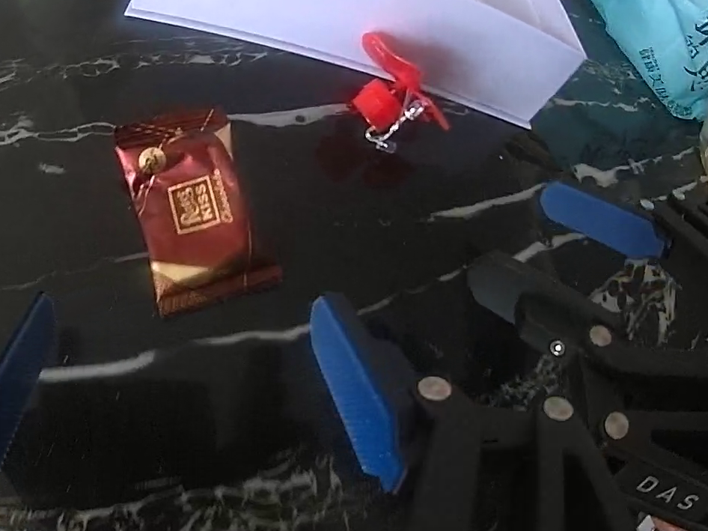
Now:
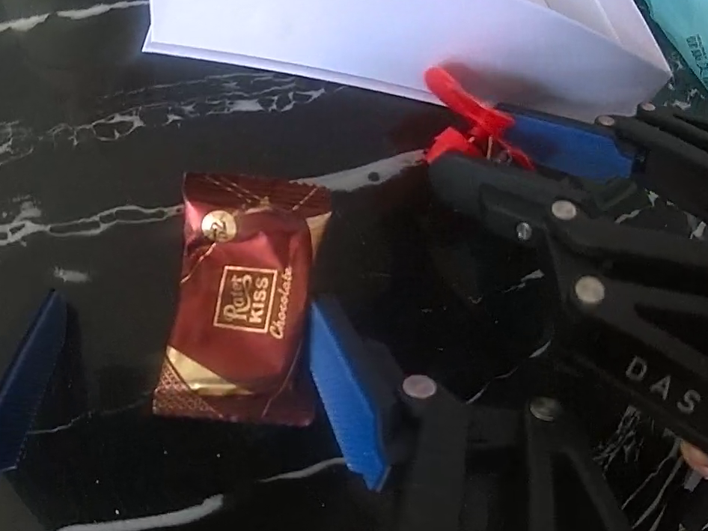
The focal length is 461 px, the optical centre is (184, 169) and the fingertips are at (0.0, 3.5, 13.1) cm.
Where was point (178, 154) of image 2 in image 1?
[142, 91]
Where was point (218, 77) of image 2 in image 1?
[182, 38]
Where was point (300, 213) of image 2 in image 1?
[208, 130]
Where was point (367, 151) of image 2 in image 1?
[297, 100]
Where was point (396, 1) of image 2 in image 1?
out of view
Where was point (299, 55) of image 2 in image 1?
[248, 25]
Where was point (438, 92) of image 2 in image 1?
[366, 56]
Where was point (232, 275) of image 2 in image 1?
[176, 193]
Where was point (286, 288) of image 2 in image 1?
[220, 185]
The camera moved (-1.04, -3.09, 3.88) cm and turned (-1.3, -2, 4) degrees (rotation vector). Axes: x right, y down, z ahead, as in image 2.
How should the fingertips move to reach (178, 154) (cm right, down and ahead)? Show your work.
Same point in image 1: (142, 91)
Lens distortion: small
Corrected for the turn = (142, 91) rotated by (1.3, 2, -4) degrees = (152, 83)
Shift in y = 83 - 154 = -71 px
Pixels from centre = 83 - 169 = -86 px
Depth = (focal length * move down - pixels from centre * move ahead) / shift = (461 * (-3.09) - (-86) * 3.88) / (-71) = (-1424.49 - (-333.68)) / (-71) = -1090.81 / (-71) = 15.4 cm
Right of the camera = (x - centre x) * depth / focal length = (178 - 184) * 15.4 / 461 = -0.2 cm
Down from the camera = (y - centre y) * depth / focal length = (154 - 169) * 15.4 / 461 = -0.5 cm
From the fingertips = (right, down, depth) - fingertips = (-0.2, -0.5, 15.4) - (0.0, 3.5, 13.1) = (-0.2, -4.0, 2.3) cm
Would the fingertips close on that exact spot? no
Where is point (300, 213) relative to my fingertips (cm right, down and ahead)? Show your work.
Same point in image 1: (208, 130)
Lens distortion: small
Corrected for the turn = (208, 130) rotated by (1.3, 2, -4) degrees = (221, 117)
Shift in y = 117 - 213 = -96 px
Pixels from centre = 117 - 169 = -52 px
Depth = (focal length * move down - pixels from centre * move ahead) / shift = (461 * (-3.09) - (-52) * 3.88) / (-96) = (-1424.49 - (-201.76)) / (-96) = -1222.73 / (-96) = 12.7 cm
Right of the camera = (x - centre x) * depth / focal length = (300 - 184) * 12.7 / 461 = 3.2 cm
Down from the camera = (y - centre y) * depth / focal length = (213 - 169) * 12.7 / 461 = 1.2 cm
From the fingertips = (right, down, depth) - fingertips = (3.2, 1.2, 12.7) - (0.0, 3.5, 13.1) = (3.2, -2.3, -0.4) cm
Would the fingertips close on that exact spot? no
